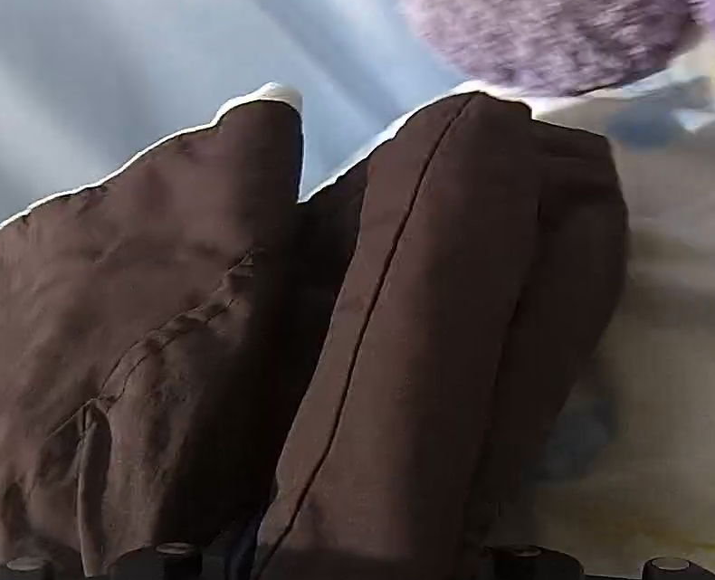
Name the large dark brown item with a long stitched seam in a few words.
A brown garment
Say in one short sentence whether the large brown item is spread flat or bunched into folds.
It is bunched into folds.
The brown garment at <405, 328> — depth?
0.104 meters
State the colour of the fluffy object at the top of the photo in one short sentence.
The fluffy object is light purple.
